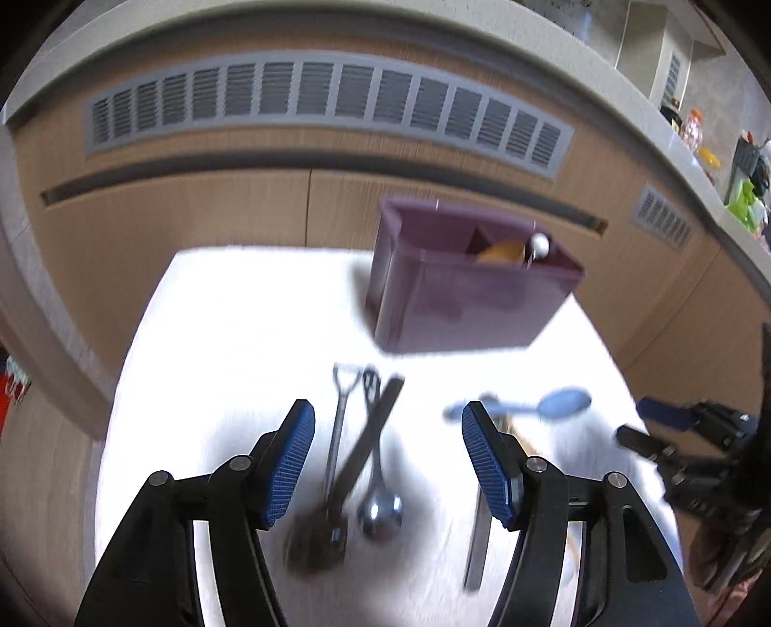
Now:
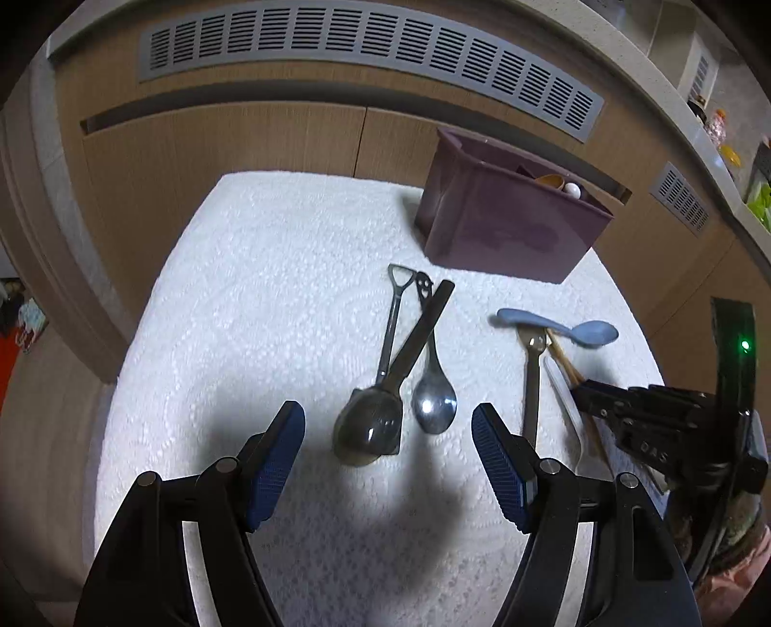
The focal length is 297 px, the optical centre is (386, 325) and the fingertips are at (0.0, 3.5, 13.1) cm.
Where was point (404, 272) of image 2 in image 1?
[350, 371]
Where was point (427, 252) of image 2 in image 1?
[377, 338]
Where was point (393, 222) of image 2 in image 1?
[343, 303]
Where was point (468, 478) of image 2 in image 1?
[415, 579]
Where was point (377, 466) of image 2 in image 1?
[325, 573]
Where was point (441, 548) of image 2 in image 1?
out of view
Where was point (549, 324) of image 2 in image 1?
[510, 407]
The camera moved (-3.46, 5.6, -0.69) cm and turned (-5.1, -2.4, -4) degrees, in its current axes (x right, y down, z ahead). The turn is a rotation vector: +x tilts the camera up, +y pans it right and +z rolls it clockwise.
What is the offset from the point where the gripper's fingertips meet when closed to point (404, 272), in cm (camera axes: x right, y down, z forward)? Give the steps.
Same point in image 1: (350, 371)
Lens distortion: small
With the camera's turn undone = (350, 371) rotated by (5.1, 2.4, 4) degrees = (361, 342)
Shift in y = 342 - 272 = 70 px
Pixels from centre = 342 - 325 = 17 px
Depth = (focal length * move down - pixels from centre * move ahead) / shift = (297 * 5.6 - 17 * (-0.69)) / 70 = (1663.2 - (-11.73)) / 70 = 1674.93 / 70 = 23.9 cm
Right of the camera = (x - centre x) * depth / focal length = (404 - 386) * 23.9 / 297 = 1.4 cm
Down from the camera = (y - centre y) * depth / focal length = (272 - 325) * 23.9 / 297 = -4.3 cm
Offset = (right, down, depth) - fingertips = (1.4, -4.3, 23.9) - (0.0, 3.5, 13.1) = (1.4, -7.8, 10.8) cm
Would closing now pinch that exact spot? no
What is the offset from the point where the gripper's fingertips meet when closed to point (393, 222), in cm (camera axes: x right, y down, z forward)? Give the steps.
Same point in image 1: (343, 303)
Lens distortion: too large to triangulate
Depth by eye: about 28.7 cm
Right of the camera: about 0.7 cm
Down from the camera: about -10.4 cm
Offset = (right, down, depth) - fingertips = (0.7, -10.4, 28.7) - (0.0, 3.5, 13.1) = (0.7, -13.9, 15.6) cm
Would closing now pinch that exact spot? no
